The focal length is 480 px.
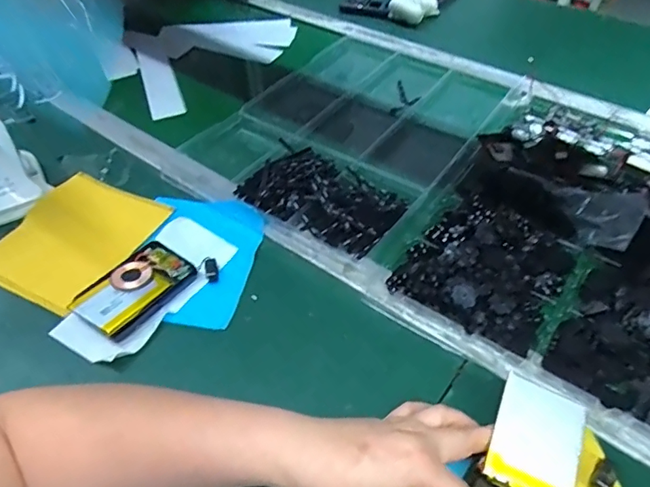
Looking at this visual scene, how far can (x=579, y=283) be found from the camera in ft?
1.56

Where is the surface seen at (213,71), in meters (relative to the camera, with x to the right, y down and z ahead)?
(-0.225, -0.348, 0.966)

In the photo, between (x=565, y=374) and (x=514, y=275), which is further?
(x=514, y=275)

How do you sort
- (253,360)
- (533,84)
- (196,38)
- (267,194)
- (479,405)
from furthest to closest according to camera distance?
(196,38), (533,84), (267,194), (253,360), (479,405)

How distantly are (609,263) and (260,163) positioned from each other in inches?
15.95

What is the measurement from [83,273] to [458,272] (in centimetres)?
44.1

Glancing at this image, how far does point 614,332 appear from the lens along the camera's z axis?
415 mm

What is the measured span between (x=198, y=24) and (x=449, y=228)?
67.2 cm

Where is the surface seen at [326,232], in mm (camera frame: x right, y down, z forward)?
(2, -12, 519)

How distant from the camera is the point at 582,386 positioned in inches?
15.74

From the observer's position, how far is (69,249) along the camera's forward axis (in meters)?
0.57

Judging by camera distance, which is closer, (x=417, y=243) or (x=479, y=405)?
(x=479, y=405)

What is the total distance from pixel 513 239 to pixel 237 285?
28.3 centimetres

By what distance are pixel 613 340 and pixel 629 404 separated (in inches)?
2.08

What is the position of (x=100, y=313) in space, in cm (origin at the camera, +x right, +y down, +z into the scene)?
(-21.2, 6.6, 45.3)

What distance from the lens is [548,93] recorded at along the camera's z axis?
0.70m

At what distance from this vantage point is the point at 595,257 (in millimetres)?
498

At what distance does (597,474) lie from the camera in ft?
1.16

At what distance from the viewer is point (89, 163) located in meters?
0.64

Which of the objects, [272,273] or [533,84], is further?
[533,84]

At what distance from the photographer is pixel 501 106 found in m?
0.67

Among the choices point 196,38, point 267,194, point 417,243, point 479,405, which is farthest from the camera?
point 196,38

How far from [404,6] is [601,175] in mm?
515
